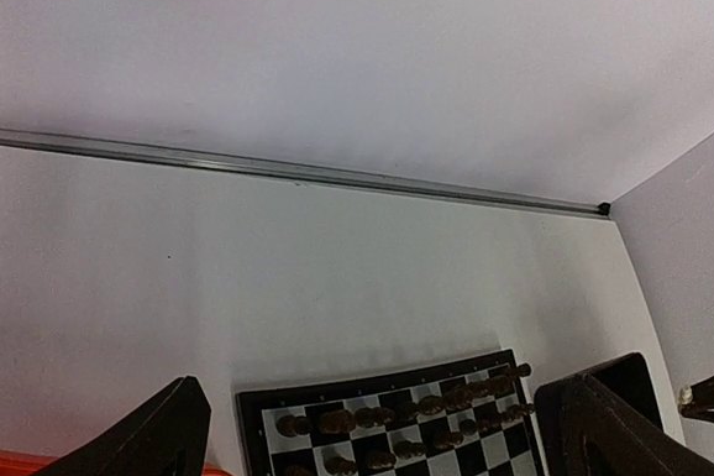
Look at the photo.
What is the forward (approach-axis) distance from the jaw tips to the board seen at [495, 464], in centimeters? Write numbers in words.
thirteen centimetres
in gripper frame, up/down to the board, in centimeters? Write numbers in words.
twenty-eight centimetres down
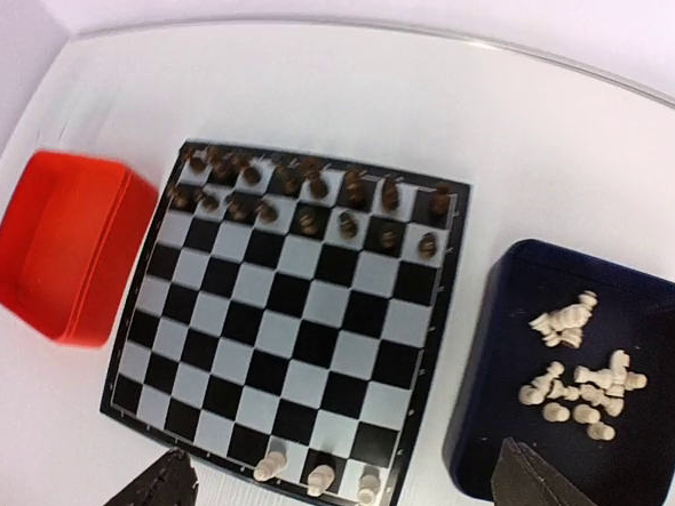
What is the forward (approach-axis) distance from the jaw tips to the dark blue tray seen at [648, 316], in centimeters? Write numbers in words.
seventeen centimetres
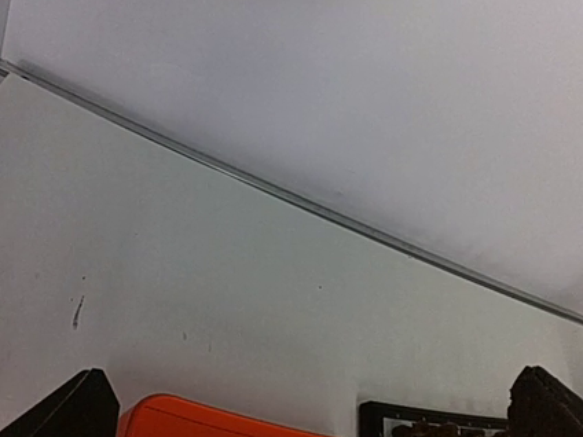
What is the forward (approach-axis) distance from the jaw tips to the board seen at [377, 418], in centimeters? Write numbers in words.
seventeen centimetres
